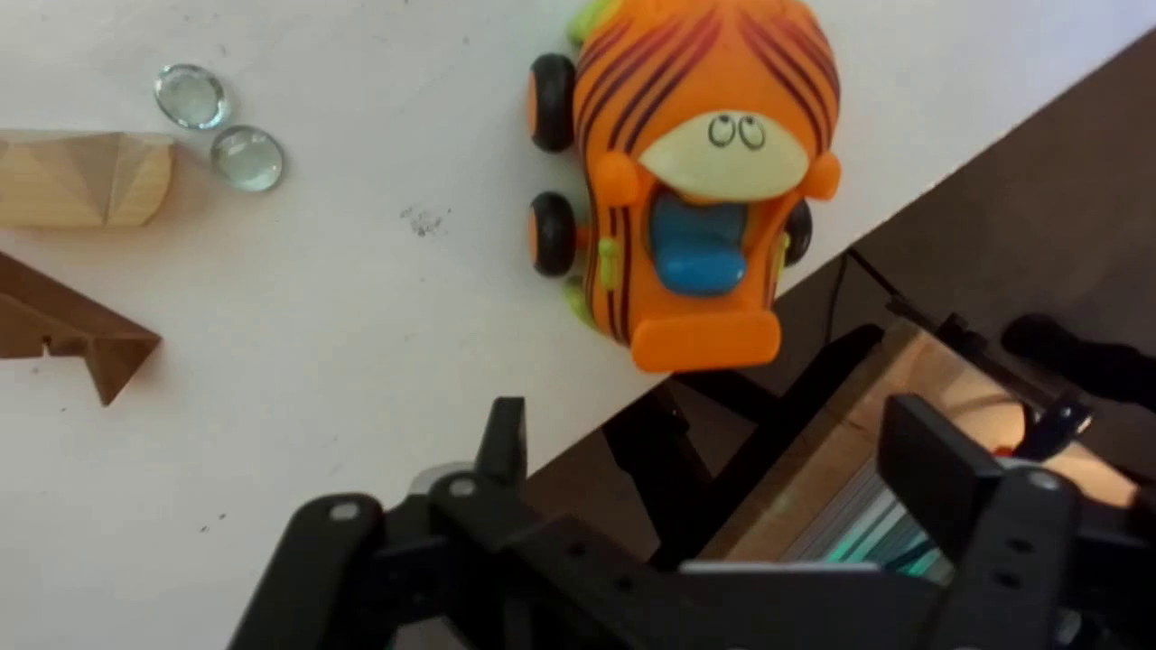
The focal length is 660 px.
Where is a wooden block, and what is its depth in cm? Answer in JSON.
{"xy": [82, 179], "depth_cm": 18.6}
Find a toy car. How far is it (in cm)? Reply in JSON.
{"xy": [692, 105], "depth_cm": 17.3}
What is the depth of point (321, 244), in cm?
22.7
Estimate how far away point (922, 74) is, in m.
0.25
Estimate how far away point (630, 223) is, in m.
0.19
